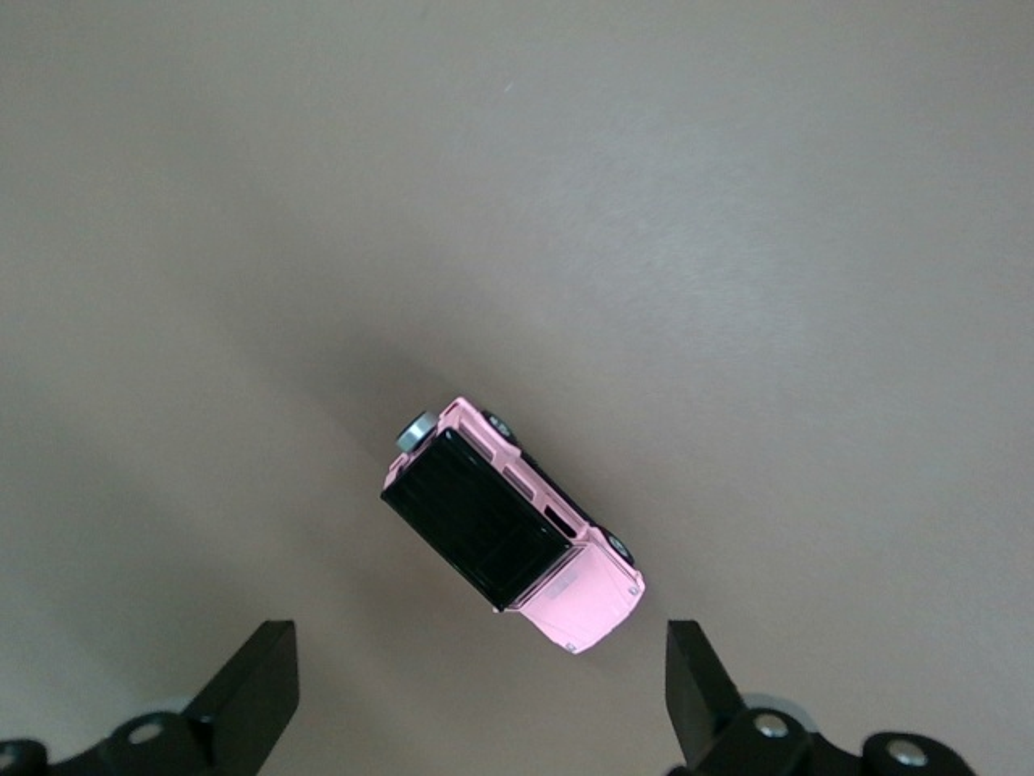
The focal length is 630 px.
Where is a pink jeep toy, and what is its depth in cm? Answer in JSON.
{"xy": [461, 484], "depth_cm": 25.2}
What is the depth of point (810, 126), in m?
0.27
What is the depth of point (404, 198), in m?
0.28
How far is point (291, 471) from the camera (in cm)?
30.7
